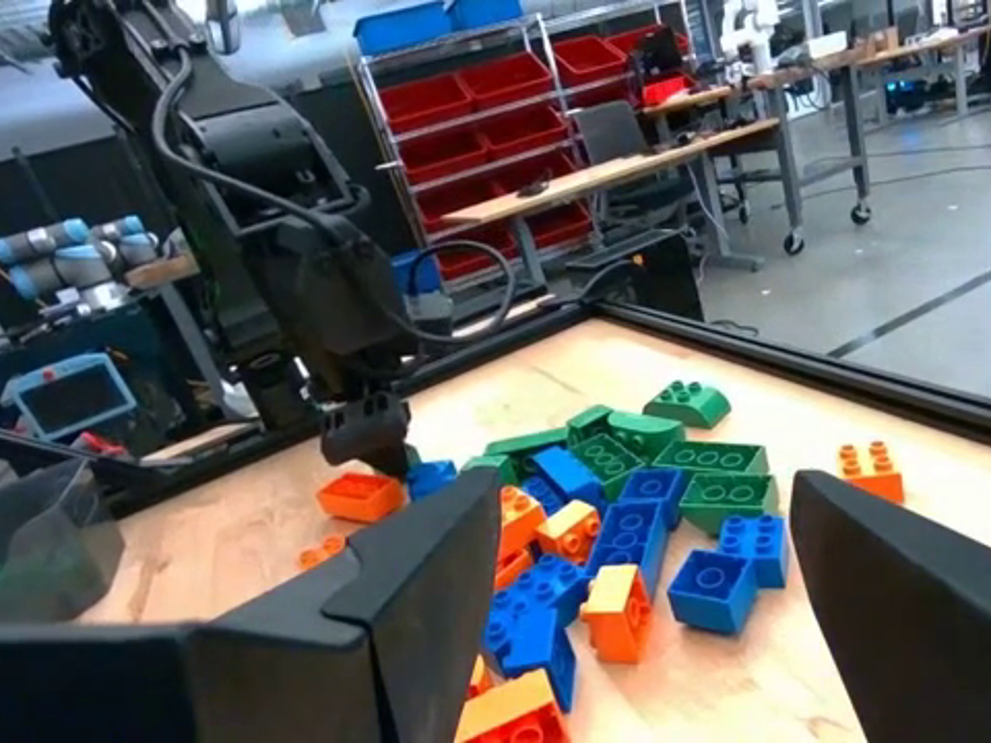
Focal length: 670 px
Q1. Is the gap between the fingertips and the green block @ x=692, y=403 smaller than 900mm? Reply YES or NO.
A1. YES

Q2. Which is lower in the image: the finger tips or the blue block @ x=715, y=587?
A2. In the image, the blue block @ x=715, y=587 appears lower than the finger tips.

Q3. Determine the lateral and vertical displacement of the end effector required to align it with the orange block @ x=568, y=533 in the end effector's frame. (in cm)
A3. To line the gripper up with the orange block @ x=568, y=533 in its own frame, it should move 2.4cm to the left and 15.4cm down.

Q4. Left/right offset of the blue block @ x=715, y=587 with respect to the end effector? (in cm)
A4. 4.6cm to the right to line up with the blue block @ x=715, y=587.

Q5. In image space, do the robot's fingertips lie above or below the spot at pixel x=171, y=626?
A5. In the frame, the robot's fingertips are above the spot at pixel x=171, y=626.

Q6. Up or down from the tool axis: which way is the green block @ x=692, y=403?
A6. In the tool frame, the vertical direction toward the green block @ x=692, y=403 is down.

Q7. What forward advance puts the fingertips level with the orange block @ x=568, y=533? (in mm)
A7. Around 219mm to go.

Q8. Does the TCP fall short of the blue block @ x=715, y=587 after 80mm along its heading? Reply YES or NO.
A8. YES

